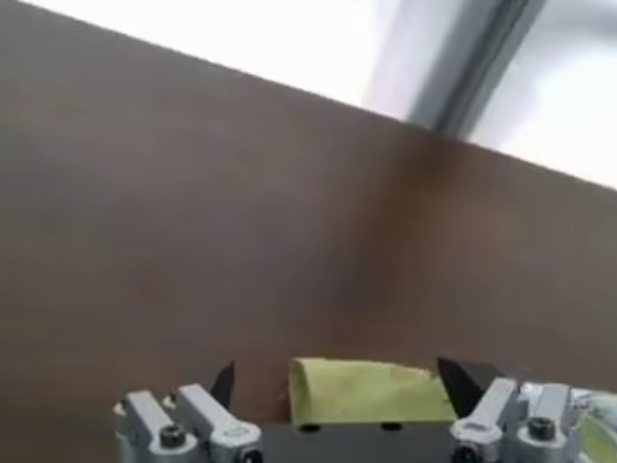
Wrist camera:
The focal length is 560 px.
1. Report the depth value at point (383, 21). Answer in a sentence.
I'd say 70.8 cm.
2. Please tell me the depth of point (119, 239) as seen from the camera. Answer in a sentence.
Point (119, 239) sits about 34.7 cm away.
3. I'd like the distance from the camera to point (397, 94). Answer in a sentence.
The camera is 77.7 cm from point (397, 94).
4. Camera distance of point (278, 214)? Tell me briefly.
41.5 cm, roughly.
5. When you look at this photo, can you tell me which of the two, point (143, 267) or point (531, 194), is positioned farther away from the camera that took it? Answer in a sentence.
Point (531, 194) is further.
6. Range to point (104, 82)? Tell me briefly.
Around 45.4 cm.
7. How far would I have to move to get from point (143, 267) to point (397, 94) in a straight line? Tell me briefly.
Estimated: 53.5 cm.
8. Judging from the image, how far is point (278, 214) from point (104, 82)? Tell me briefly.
roughly 18.3 cm
